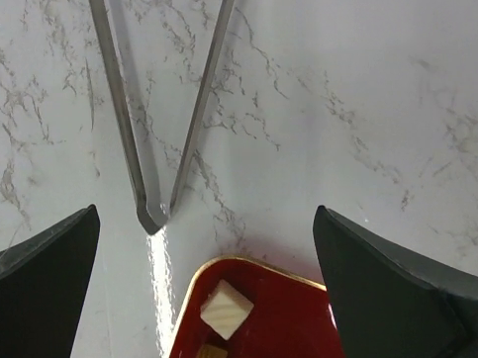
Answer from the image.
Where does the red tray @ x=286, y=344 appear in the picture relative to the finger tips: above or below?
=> Below.
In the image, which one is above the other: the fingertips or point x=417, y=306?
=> The fingertips.
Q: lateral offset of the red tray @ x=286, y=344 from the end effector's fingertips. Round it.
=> Right by 2 inches.
